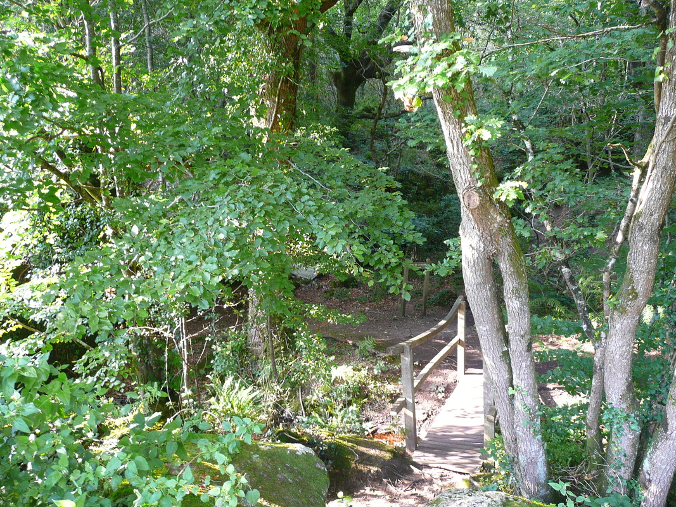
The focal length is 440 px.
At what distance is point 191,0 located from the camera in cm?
409

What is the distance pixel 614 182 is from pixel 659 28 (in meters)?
2.26

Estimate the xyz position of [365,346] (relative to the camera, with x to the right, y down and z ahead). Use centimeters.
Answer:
(46, 158, 743)

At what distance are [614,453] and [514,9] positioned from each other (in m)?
4.61

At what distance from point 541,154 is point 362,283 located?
8.94m

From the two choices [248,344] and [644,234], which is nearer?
[644,234]

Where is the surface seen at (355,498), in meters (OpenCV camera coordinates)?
(0.18, 2.58, 4.64)

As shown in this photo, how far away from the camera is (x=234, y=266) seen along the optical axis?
2.56 meters

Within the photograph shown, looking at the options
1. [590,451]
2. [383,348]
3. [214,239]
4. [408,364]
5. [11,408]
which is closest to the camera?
[11,408]

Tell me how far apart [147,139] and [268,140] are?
3.75 feet

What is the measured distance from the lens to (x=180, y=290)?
244cm

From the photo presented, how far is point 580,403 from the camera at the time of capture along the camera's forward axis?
4.48 m

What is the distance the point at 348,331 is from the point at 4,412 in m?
8.17

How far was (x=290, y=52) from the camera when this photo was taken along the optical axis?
215 inches

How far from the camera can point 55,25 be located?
4712mm

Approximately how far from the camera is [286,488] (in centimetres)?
328

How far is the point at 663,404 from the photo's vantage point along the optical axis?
365 cm

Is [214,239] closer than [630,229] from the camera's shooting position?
Yes

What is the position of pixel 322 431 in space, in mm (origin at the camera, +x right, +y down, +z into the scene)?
(-206, 2263, 5567)

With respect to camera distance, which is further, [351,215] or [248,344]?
[248,344]

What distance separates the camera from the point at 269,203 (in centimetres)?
271

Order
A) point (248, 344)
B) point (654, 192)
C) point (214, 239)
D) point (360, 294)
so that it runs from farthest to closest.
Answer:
point (360, 294) > point (248, 344) > point (654, 192) > point (214, 239)

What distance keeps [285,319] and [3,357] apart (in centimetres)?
449
